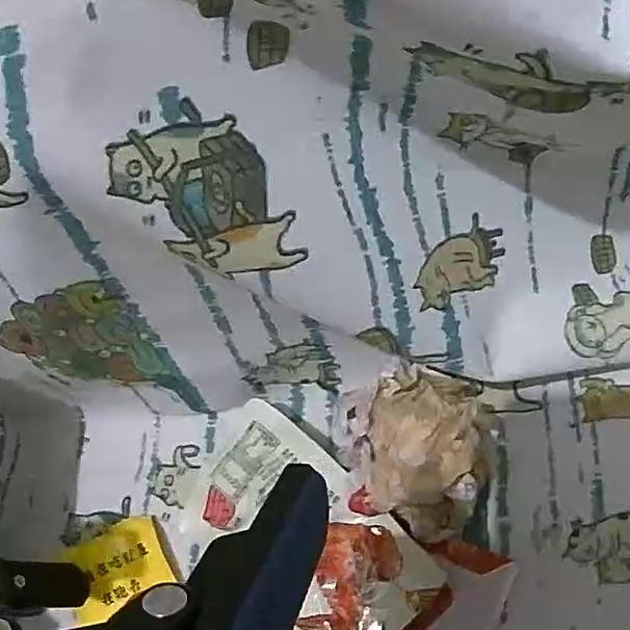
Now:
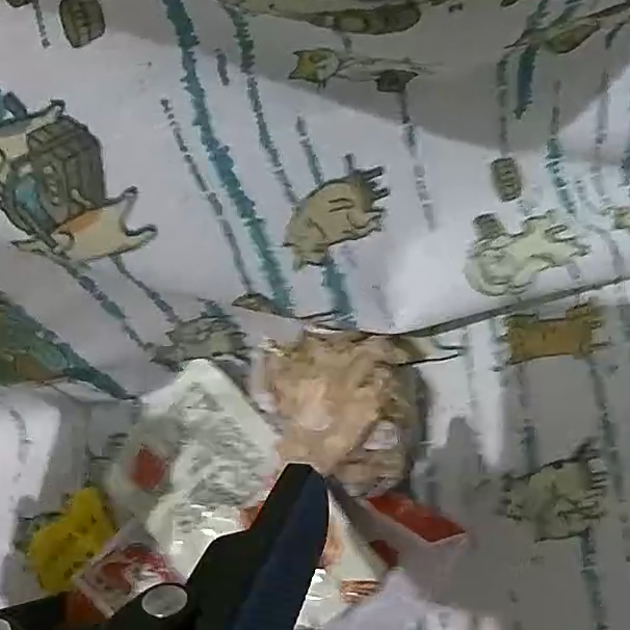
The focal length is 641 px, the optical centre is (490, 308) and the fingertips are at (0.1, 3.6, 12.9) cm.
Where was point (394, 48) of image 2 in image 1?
[547, 125]
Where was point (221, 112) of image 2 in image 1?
[374, 156]
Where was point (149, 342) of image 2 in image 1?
[246, 360]
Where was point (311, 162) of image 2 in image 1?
[444, 215]
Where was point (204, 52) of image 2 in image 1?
[370, 97]
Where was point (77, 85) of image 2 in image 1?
[250, 104]
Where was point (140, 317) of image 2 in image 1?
[246, 335]
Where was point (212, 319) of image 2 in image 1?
[311, 347]
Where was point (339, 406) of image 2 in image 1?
[438, 444]
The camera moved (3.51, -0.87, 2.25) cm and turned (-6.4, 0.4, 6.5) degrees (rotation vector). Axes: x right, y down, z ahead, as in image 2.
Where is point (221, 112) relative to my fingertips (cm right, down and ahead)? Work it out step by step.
In image 1: (374, 156)
Lens distortion: too large to triangulate
Depth by eye ≈ 17.5 cm
Right of the camera ≈ -8.1 cm
Down from the camera ≈ -5.9 cm
Offset = (right, down, depth) - fingertips = (-8.1, -5.9, 17.5) - (0.1, 3.6, 12.9) = (-8.2, -9.5, 4.6) cm
Between the fingers? no
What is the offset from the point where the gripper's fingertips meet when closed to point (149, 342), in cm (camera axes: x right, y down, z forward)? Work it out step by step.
In image 1: (246, 360)
Lens distortion: too large to triangulate
Depth by eye ≈ 23.4 cm
Right of the camera ≈ -13.9 cm
Down from the camera ≈ 1.4 cm
Offset = (right, down, depth) - fingertips = (-13.9, 1.4, 23.4) - (0.1, 3.6, 12.9) = (-14.0, -2.2, 10.5) cm
Between the fingers? no
